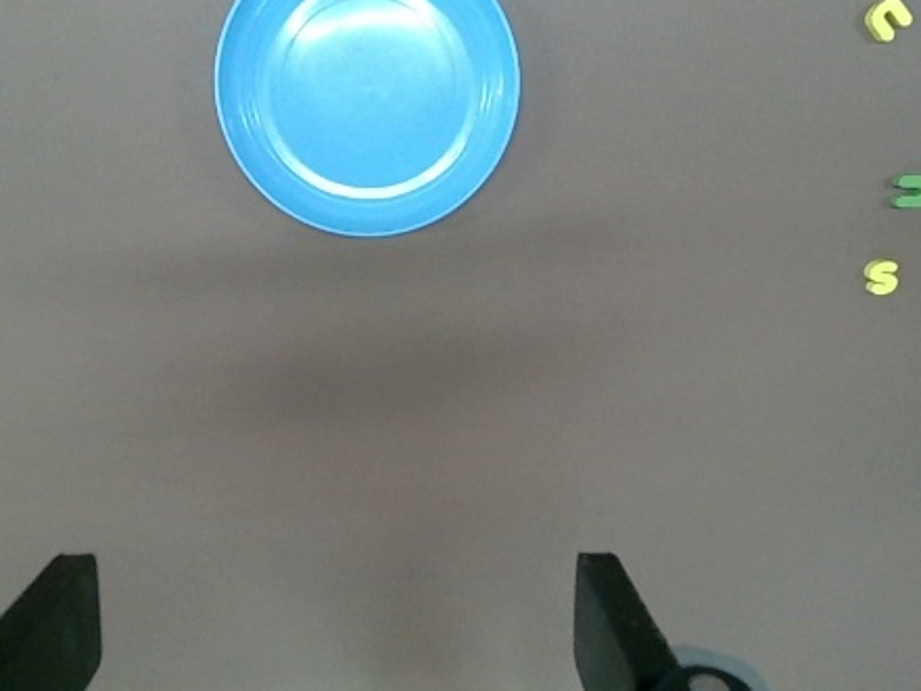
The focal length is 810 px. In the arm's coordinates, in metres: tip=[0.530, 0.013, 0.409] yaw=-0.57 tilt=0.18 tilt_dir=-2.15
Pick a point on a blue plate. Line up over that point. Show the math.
Blue plate: pixel (368, 80)
Going straight down, the gripper lands at: (374, 201)
Gap right in the image ≈ -0.003 m
Gap up in the image ≈ 0.080 m
Image right, in the arm's axes = (cos(yaw), sin(yaw)) = (cos(-0.57), sin(-0.57)) = (0.842, -0.540)
Image up, in the arm's axes = (-sin(yaw), cos(yaw)) = (0.540, 0.842)
Move = gap right · image right + gap up · image up = -0.003 · (0.842, -0.540) + 0.080 · (0.540, 0.842) = (0.041, 0.069) m
Target = tip + move = (0.530, 0.013) + (0.041, 0.069) = (0.571, 0.082) m
Distance to move = √(0.041² + 0.069²) = 0.080 m
Lined up before moving (within 0.02 m)? 0.080 ≥ 0.02, so no
